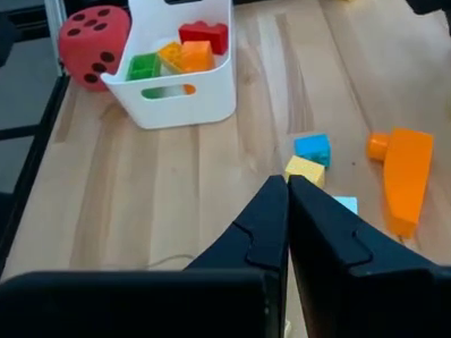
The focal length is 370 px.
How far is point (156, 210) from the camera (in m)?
0.36
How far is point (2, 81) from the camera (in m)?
1.97
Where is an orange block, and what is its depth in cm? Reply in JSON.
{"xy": [401, 148], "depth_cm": 33.7}
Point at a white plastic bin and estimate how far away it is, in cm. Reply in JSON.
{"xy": [177, 110], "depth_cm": 40.9}
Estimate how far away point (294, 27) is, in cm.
52.9
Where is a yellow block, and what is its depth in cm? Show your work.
Position in the image: (308, 165)
Endpoints: (286, 166), (323, 175)
Size in the image = √((323 - 286)² + (175 - 166)²) = 38 px
Real size ≈ 3.5 cm
Depth = focal length × real size / size in the image = 370 × 3.5 / 38 = 34.1 cm
